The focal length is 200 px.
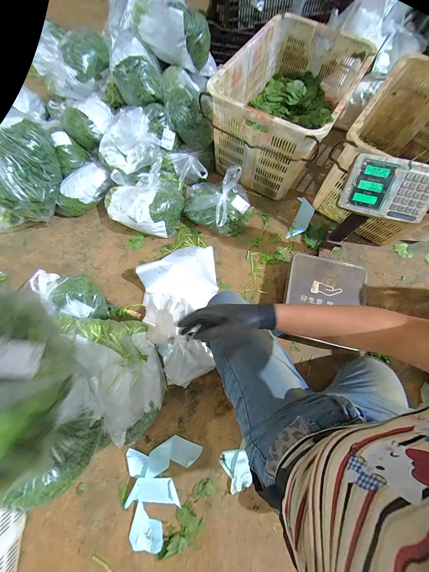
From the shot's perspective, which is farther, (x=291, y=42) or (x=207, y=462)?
(x=291, y=42)

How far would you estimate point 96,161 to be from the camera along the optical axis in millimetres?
1010

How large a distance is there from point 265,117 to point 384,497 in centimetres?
91.3

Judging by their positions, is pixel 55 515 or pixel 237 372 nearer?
pixel 237 372

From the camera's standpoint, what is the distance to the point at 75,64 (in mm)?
888

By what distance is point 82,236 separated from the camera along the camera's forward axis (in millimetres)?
978

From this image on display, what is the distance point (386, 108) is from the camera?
1167mm

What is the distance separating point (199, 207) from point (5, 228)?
0.963m

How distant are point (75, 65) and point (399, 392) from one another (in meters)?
1.743

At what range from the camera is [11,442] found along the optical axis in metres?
0.305

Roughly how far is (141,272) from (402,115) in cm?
166.0

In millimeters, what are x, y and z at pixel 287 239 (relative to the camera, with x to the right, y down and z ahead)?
(364, -233, 986)

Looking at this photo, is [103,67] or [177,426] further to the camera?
[103,67]

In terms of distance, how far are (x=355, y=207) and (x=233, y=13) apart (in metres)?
1.869

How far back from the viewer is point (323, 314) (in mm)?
318

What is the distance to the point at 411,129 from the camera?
3.794ft

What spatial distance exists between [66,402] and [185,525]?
1.896 ft

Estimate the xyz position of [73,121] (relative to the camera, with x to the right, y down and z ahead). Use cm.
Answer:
(-64.1, -74.3, 89.6)

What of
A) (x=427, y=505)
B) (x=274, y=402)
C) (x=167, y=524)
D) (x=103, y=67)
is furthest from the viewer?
(x=103, y=67)

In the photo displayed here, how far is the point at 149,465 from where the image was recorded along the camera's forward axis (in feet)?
2.197

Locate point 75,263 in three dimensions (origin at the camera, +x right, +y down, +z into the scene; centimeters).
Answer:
(-65.5, -10.7, 93.1)

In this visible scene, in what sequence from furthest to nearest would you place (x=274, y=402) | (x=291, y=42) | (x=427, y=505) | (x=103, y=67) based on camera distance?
(x=291, y=42)
(x=103, y=67)
(x=274, y=402)
(x=427, y=505)

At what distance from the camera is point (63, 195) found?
0.915 metres
